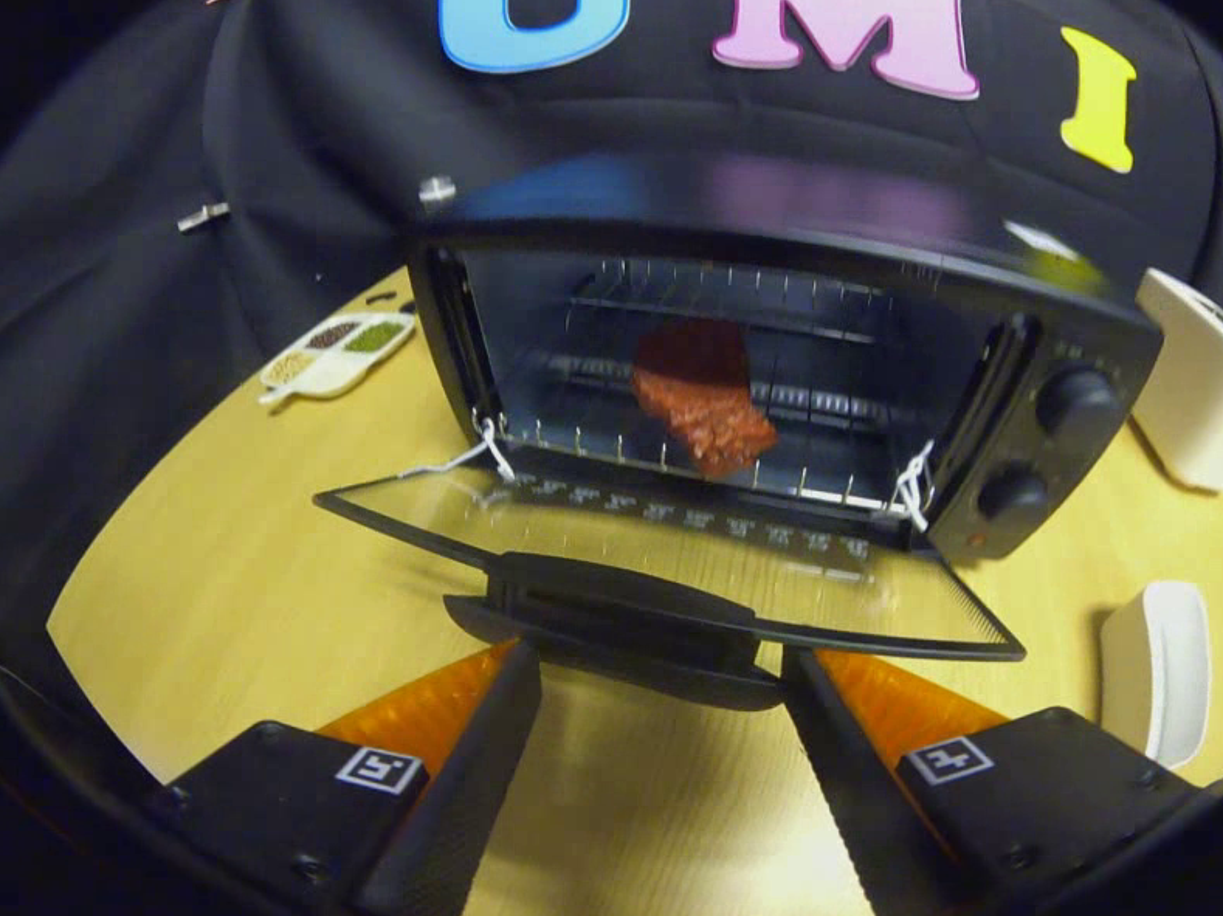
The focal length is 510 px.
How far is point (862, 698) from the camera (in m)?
0.101
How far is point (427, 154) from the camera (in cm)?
58.4
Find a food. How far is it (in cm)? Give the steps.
Position in the image: (690, 365)
Edge pixels: (652, 416), (747, 382)
Size in the image = sqrt((747 - 652)^2 + (416 - 382)^2) = 101 px
Actual size: about 5.1 cm
Distance from the camera = focal length * actual size / size in the image = 510 * 5.1 / 101 = 25.8 cm
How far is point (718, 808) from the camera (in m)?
0.151
